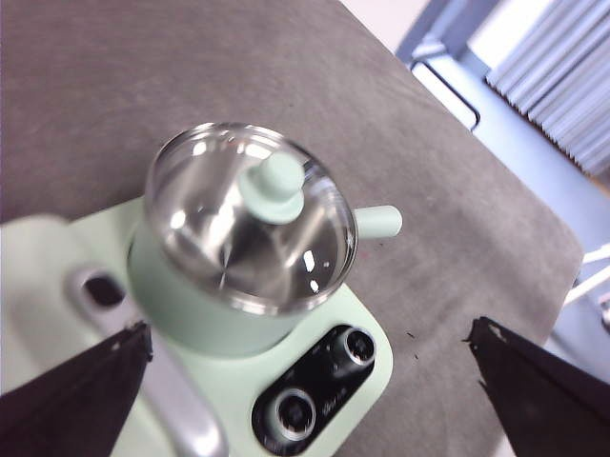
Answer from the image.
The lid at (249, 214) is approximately 15.4 cm in width.
